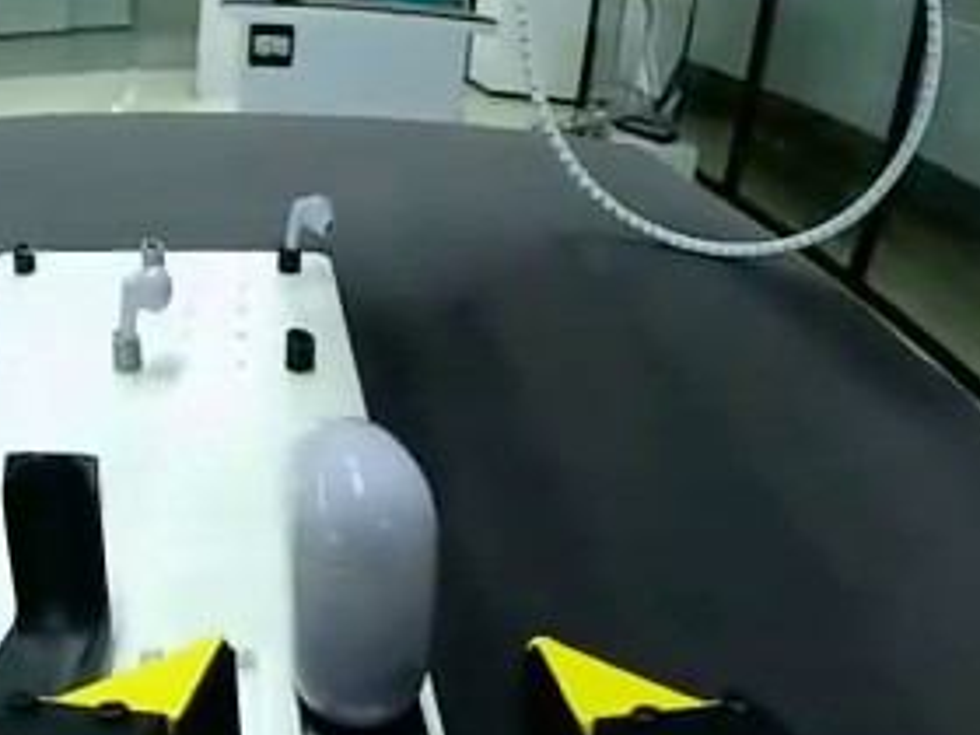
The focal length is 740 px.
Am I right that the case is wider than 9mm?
yes
